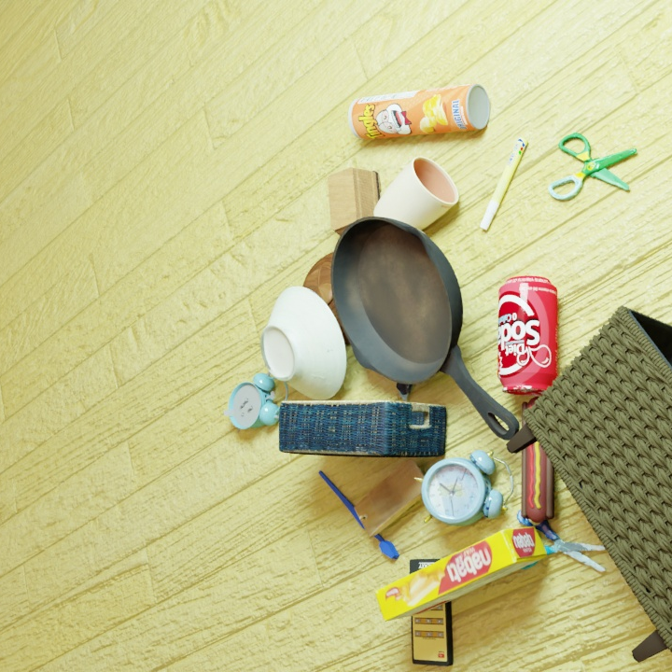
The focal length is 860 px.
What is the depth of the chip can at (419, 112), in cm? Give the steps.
Edge pixels: (349, 120), (489, 106)
Real size across the view ≈ 20.5 cm
Size in the image = √((489 − 349)² + (120 − 106)²) = 141 px
Distance = focal length × real size ÷ size in the image = 860 × 20.5 ÷ 141 = 125.0 cm
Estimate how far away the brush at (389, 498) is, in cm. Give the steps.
Edge pixels: (362, 526), (423, 472)
Real size across the view ≈ 11.1 cm
Size in the image = √((423 − 362)² + (526 − 472)²) = 81 px
Distance = focal length × real size ÷ size in the image = 860 × 11.1 ÷ 81 = 117.9 cm
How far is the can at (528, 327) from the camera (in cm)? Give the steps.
Edge pixels: (528, 275), (528, 394)
Real size across the view ≈ 14.9 cm
Size in the image = 394 − 275 = 119 px
Distance = focal length × real size ÷ size in the image = 860 × 14.9 ÷ 119 = 107.7 cm
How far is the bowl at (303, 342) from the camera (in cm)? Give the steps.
Edge pixels: (303, 286), (303, 395)
Real size across the view ≈ 16.0 cm
Size in the image = 395 − 286 = 109 px
Distance = focal length × real size ÷ size in the image = 860 × 16.0 ÷ 109 = 126.2 cm
